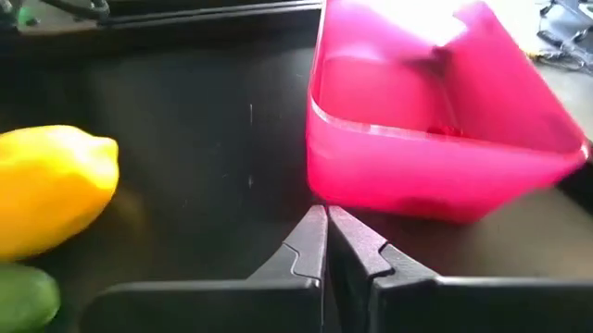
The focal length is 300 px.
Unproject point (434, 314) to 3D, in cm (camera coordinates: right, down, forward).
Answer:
(1.7, 1.9, 3.8)

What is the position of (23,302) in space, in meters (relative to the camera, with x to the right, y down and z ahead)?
(-0.105, 0.051, 0.113)

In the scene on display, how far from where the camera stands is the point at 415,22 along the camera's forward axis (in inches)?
10.04

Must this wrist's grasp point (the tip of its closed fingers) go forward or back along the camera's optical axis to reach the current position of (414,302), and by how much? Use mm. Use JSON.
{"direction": "back", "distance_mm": 66}

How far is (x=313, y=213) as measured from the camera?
0.315ft

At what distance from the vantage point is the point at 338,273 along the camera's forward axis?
0.085 metres

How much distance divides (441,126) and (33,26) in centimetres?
32.0

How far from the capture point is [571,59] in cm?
214.9

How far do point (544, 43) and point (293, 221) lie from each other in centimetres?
299.5

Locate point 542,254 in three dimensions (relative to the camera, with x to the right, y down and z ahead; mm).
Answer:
(137, 50, 170)

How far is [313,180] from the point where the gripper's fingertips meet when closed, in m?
0.057

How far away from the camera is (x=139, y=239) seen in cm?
15.1

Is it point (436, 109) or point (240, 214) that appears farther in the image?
point (436, 109)

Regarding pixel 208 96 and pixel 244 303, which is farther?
pixel 208 96

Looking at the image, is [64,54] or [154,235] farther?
[64,54]

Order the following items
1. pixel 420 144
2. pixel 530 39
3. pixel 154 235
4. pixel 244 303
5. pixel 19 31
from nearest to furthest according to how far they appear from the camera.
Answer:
pixel 244 303
pixel 420 144
pixel 154 235
pixel 19 31
pixel 530 39

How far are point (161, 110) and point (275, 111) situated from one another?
0.081m

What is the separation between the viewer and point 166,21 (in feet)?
0.845

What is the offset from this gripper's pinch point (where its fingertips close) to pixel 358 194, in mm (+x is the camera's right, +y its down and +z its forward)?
(19, -4, 50)

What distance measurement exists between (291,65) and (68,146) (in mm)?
186

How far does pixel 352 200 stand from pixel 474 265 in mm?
74

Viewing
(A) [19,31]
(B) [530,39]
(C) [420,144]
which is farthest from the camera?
(B) [530,39]

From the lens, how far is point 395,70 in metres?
0.272

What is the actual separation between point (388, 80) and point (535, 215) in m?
0.147

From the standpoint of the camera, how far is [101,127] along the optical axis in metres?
0.198

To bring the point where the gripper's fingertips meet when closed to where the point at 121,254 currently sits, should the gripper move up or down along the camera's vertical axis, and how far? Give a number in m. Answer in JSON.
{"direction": "down", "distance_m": 0.024}

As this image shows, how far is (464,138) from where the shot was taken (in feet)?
0.710
